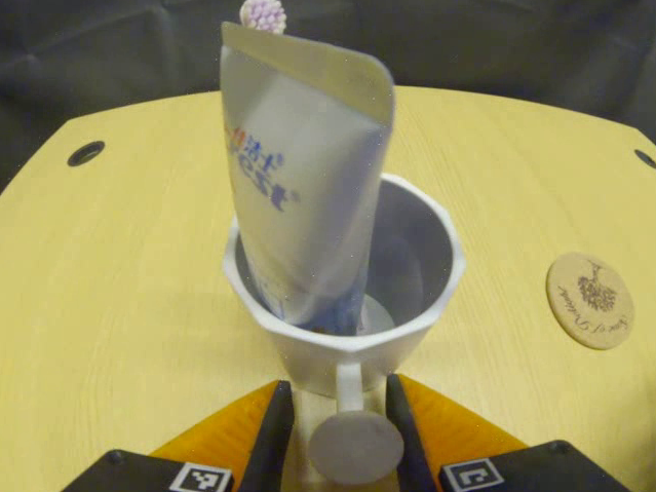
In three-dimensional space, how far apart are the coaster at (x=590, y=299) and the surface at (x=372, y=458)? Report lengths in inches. 9 inches.
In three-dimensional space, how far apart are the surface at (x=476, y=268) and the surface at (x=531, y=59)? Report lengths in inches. 20 inches.
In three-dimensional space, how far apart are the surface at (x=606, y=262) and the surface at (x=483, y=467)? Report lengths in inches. 10 inches.
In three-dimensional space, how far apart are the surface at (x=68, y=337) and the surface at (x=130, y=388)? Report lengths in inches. 3 inches.
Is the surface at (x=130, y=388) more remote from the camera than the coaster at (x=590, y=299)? No.
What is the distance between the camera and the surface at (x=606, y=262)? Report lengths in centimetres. 21 centimetres.
